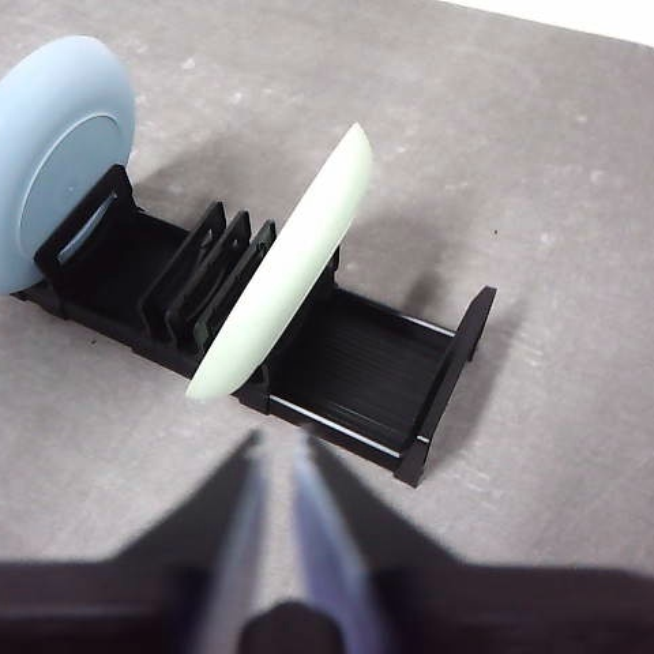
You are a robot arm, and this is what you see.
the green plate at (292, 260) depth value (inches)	11.5
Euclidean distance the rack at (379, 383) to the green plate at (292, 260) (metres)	0.183
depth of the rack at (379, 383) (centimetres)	44.7
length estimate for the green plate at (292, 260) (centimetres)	16.9
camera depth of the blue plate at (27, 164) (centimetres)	36.8
